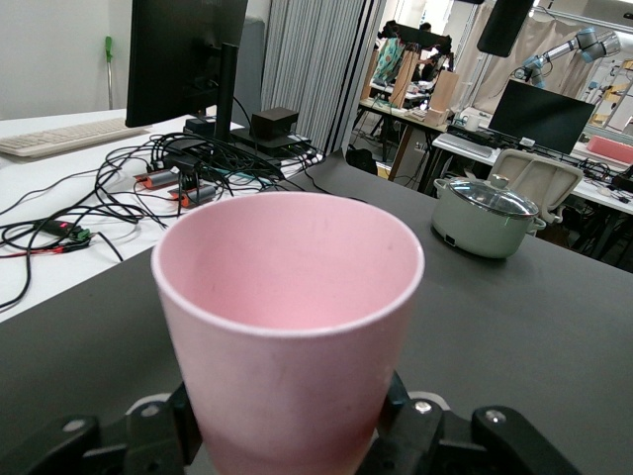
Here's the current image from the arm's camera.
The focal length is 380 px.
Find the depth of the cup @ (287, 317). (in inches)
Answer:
5.8
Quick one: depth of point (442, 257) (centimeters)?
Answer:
94.0
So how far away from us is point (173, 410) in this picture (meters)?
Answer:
0.118
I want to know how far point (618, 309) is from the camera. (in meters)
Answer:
0.932
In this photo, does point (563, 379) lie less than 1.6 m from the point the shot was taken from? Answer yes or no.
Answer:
yes
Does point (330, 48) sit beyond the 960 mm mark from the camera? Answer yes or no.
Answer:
yes
